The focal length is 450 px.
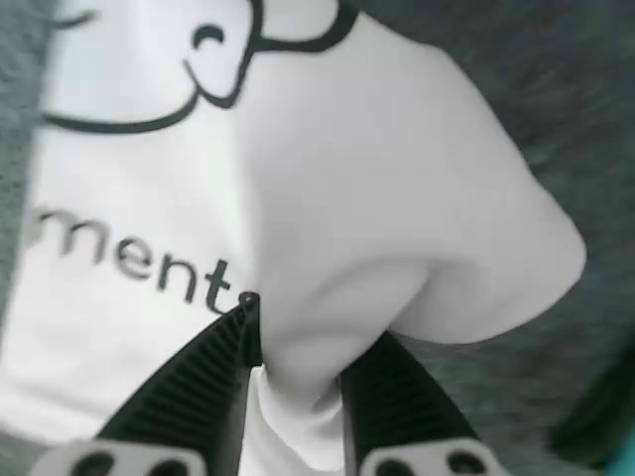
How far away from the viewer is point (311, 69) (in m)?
0.122

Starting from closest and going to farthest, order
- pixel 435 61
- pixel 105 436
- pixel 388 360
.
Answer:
pixel 105 436, pixel 388 360, pixel 435 61

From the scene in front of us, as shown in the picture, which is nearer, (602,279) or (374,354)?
(374,354)

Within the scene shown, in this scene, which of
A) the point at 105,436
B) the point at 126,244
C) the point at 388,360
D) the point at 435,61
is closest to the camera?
the point at 105,436

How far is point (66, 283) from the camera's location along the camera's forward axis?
15.8 cm

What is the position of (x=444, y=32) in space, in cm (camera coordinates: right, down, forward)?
(3.3, -5.8, 12.6)

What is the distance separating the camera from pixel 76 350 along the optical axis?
168 millimetres

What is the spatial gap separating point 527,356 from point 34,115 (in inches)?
7.72

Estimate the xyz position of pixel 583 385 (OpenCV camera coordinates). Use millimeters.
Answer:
(106, 61, 185)

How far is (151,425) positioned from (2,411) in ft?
0.482

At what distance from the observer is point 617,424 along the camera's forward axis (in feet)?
0.573

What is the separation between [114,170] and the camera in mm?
139

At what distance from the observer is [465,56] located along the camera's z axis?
0.420ft

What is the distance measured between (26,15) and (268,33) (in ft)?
0.234

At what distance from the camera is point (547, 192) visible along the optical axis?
144 millimetres

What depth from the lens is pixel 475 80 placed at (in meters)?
0.129

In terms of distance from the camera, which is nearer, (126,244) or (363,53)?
(363,53)

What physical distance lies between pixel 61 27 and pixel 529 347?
0.194 m

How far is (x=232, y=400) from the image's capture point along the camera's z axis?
0.093m

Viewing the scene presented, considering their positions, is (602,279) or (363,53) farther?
(602,279)

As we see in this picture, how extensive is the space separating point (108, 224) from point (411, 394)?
0.110 metres

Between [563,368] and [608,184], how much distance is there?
0.258ft

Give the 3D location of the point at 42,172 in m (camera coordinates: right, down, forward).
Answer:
(-0.093, -0.022, 0.146)
